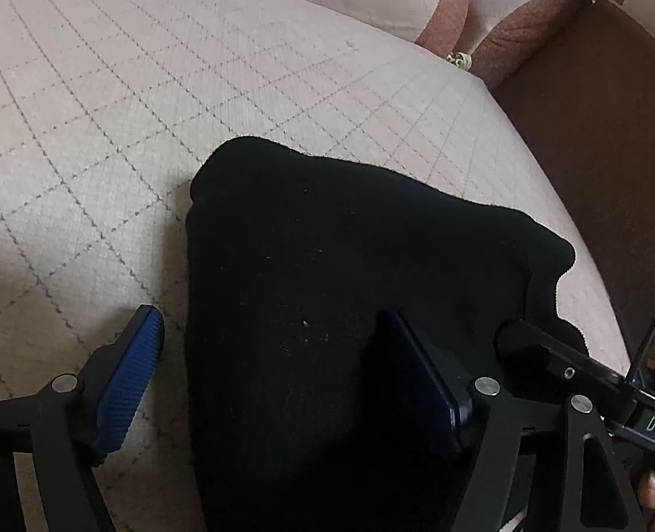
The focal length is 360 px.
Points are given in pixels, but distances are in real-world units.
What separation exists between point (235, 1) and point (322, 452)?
1.284 ft

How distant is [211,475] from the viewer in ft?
0.27

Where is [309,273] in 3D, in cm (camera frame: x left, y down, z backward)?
(0.5, 0.2, -11.2)

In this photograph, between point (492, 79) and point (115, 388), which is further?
point (492, 79)

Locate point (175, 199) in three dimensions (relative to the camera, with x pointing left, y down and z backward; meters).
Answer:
(0.069, -0.030, -0.151)

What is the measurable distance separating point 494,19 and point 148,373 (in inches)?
30.43

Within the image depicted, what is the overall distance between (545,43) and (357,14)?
1.465 feet

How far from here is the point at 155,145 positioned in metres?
0.16

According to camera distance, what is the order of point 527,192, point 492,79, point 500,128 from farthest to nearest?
point 492,79 → point 500,128 → point 527,192

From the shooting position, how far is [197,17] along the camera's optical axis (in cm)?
24.0

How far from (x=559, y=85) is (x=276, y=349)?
0.76m

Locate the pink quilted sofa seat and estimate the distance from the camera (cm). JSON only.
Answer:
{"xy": [15, 105], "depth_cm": 12.0}

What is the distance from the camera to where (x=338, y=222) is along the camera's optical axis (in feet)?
0.41

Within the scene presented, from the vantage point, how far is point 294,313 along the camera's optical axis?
10.4 cm

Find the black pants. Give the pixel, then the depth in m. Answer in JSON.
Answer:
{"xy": [337, 310], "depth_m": 0.111}

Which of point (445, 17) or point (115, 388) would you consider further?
point (445, 17)

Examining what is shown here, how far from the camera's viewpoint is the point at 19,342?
87 millimetres

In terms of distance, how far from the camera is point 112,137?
0.15 m

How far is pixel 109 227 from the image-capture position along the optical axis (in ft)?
0.42
